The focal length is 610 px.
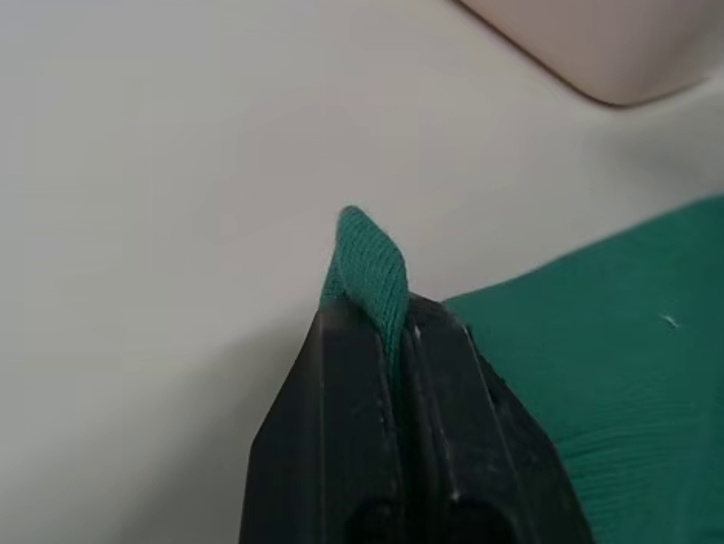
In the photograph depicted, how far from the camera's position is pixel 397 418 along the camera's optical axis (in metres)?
0.071

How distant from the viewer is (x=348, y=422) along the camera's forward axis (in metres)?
0.063

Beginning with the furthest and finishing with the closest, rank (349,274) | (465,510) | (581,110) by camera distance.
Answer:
(581,110), (349,274), (465,510)

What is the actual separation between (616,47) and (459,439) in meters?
0.269

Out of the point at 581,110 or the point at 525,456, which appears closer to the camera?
the point at 525,456

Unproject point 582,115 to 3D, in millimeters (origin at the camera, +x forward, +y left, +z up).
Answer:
(288, -103, 73)

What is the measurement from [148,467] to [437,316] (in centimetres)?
7.3

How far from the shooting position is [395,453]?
2.43 inches

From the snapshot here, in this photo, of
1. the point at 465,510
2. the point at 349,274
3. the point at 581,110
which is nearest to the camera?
the point at 465,510

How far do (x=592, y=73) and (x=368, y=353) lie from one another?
0.879ft

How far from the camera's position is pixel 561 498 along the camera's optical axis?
62 millimetres

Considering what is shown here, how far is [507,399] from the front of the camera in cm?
6.9

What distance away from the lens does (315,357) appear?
0.231 feet

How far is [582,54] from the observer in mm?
289

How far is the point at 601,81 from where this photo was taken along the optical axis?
0.965ft

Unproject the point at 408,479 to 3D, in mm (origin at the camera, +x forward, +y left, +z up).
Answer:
(65, -5, -22)

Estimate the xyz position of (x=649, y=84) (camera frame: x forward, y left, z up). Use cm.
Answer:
(29.8, -13.8, 9.1)

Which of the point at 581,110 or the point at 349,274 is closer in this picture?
the point at 349,274

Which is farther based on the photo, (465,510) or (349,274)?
(349,274)

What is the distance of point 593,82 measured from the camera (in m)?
0.296
